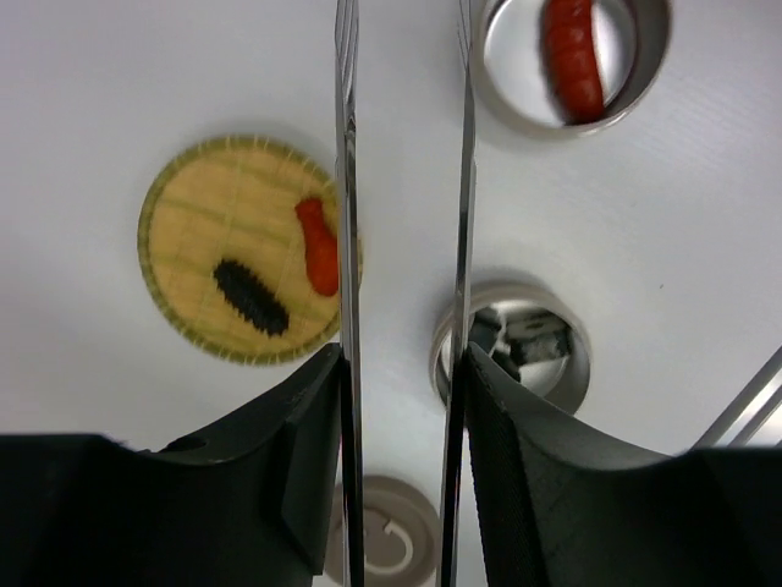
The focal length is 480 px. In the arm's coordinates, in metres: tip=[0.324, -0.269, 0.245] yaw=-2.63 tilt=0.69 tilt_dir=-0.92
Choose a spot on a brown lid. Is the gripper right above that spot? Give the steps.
Brown lid: pixel (400, 519)
Where the gripper would land: (438, 264)
Gap right in the picture ≈ -0.033 m
Gap up in the picture ≈ -0.222 m
Picture right, in the arm's axes = (cos(yaw), sin(yaw)) = (cos(-2.63), sin(-2.63)) = (-0.872, -0.490)
Picture up, in the arm's axes = (-sin(yaw), cos(yaw)) = (0.490, -0.872)
Move = gap right × picture right + gap up × picture up = -0.033 × (-0.872, -0.490) + (-0.222) × (0.490, -0.872) = (-0.080, 0.210) m
New position = tip + move = (0.324, -0.269) + (-0.080, 0.210) = (0.244, -0.059) m
Distance to move = √((-0.080)² + 0.210²) = 0.225 m
Lined up (within 0.02 m)? 0.225 ≥ 0.02, so no
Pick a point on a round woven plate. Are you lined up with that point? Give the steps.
Round woven plate: pixel (221, 202)
Where the gripper would land: (438, 264)
Gap right in the picture ≈ -0.167 m
Gap up in the picture ≈ 0.050 m
Picture right, in the arm's axes = (cos(yaw), sin(yaw)) = (cos(-2.63), sin(-2.63)) = (-0.872, -0.490)
Picture up, in the arm's axes = (-sin(yaw), cos(yaw)) = (0.490, -0.872)
Move = gap right × picture right + gap up × picture up = -0.167 × (-0.872, -0.490) + 0.050 × (0.490, -0.872) = (0.170, 0.038) m
New position = tip + move = (0.324, -0.269) + (0.170, 0.038) = (0.494, -0.231) m
Distance to move = √(0.170² + 0.038²) = 0.174 m
Lined up (within 0.02 m)? 0.174 ≥ 0.02, so no
